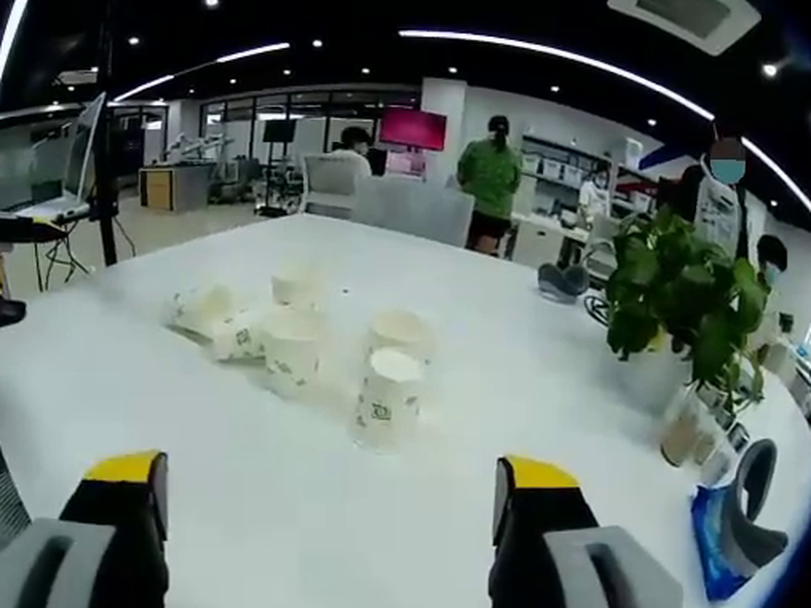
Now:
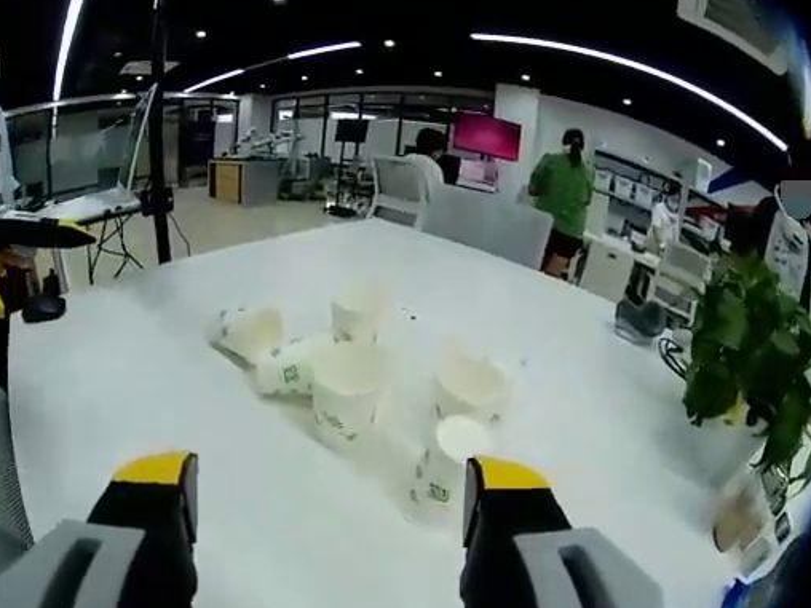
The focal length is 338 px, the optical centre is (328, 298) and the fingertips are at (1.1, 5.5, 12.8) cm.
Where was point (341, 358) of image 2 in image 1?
[286, 315]
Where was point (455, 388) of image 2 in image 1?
[389, 332]
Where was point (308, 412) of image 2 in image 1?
[262, 369]
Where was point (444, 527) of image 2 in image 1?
[393, 449]
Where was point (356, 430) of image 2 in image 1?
[304, 376]
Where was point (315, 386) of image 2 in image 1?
[266, 341]
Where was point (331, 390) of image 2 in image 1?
[280, 338]
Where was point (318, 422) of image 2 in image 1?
[271, 372]
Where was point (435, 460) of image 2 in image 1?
[373, 383]
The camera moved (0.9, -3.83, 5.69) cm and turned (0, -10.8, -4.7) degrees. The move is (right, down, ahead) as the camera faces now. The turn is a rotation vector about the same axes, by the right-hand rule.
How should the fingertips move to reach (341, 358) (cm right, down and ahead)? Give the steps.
In image 1: (286, 315)
Lens distortion: small
With the camera's turn undone = (286, 315) rotated by (0, 10.8, 4.7) degrees = (349, 314)
Shift in y = 314 - 358 = -44 px
Pixels from centre = 314 - 298 = 16 px
Depth = (focal length * move down - pixels from centre * move ahead) / shift = (338 * (-3.83) - 16 * 5.69) / (-44) = (-1294.54 - 91.04) / (-44) = -1385.58 / (-44) = 31.5 cm
Right of the camera = (x - centre x) * depth / focal length = (341 - 328) * 31.5 / 338 = 1.2 cm
Down from the camera = (y - centre y) * depth / focal length = (358 - 298) * 31.5 / 338 = 5.6 cm
Offset = (right, down, depth) - fingertips = (1.2, 5.6, 31.5) - (1.1, 5.5, 12.8) = (0.1, 0.1, 18.7) cm
Between the fingers? no
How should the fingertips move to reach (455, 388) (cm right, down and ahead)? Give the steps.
In image 1: (389, 332)
Lens distortion: too large to triangulate
Depth ≈ 28.1 cm
Right of the camera ≈ 11.4 cm
Down from the camera ≈ 8.1 cm
Offset = (right, down, depth) - fingertips = (11.4, 8.1, 28.1) - (1.1, 5.5, 12.8) = (10.3, 2.6, 15.3) cm
Between the fingers? no
